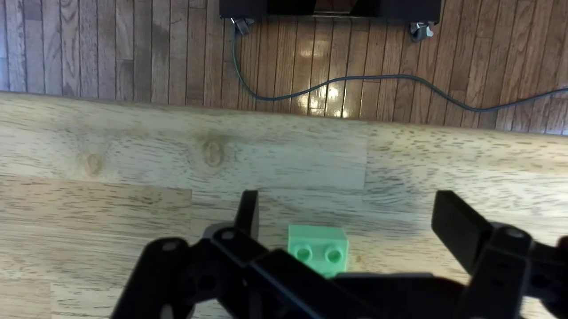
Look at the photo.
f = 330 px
(1) Let me know the depth of the spot at pixel <31, 73>. [centimetres] Roughly is fine. Number only.
Solution: 106
(2) I need to know: is the spot at pixel <338, 219> over 10 cm from the camera? (yes/no)
Solution: yes
(3) How far is the spot at pixel <525, 83> from where the picture was taken in centimetres? Roughly is fine. Number only.
Solution: 105
(4) Let me know the depth of the spot at pixel <191, 191>. [centimetres] Roughly is fine. Number only.
Solution: 18
(5) How far back from the lens is the spot at pixel <292, 98> in centimetres? Roughly is fine. Number only.
Solution: 105
